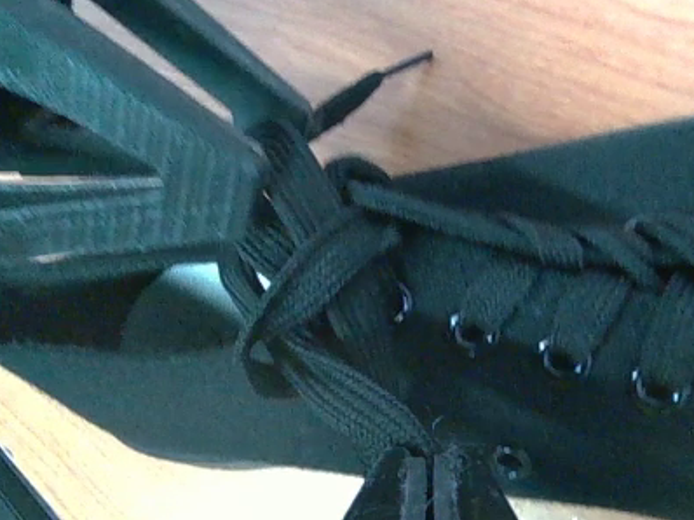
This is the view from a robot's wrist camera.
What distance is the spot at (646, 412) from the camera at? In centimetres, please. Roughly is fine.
The estimated depth of the spot at (646, 412) from the camera is 11 centimetres.

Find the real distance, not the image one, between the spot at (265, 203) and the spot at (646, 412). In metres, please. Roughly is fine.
From the spot at (265, 203) to the spot at (646, 412) it is 0.07 metres.

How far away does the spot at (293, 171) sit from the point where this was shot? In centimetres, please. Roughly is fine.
The camera sees the spot at (293, 171) at a depth of 12 centimetres.

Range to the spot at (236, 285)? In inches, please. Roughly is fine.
The spot at (236, 285) sits 5 inches from the camera.

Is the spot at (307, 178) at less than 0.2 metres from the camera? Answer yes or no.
yes

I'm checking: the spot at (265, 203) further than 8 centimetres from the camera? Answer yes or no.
yes

